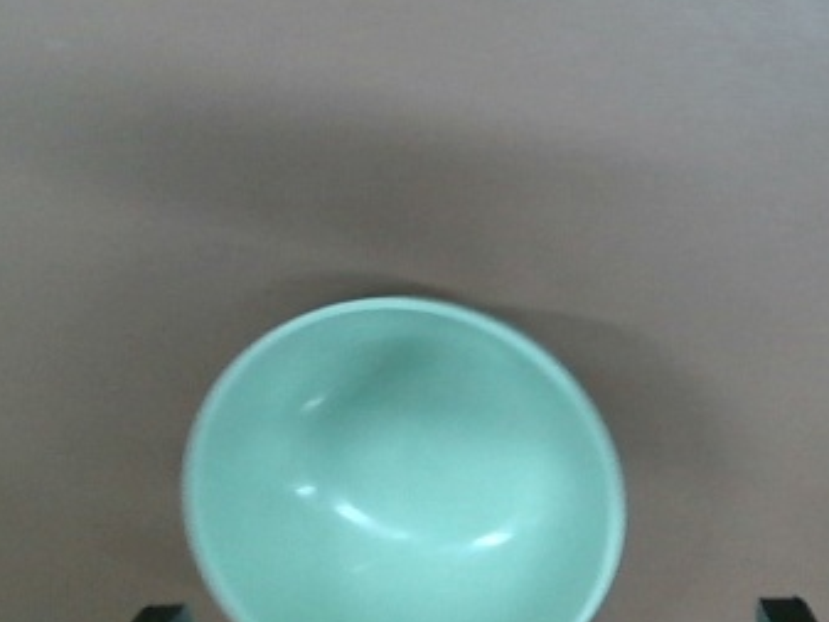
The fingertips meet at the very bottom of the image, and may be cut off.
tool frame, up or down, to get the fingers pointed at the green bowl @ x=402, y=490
You'd move down.
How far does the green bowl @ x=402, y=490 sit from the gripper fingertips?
Looks like 18.3 centimetres.
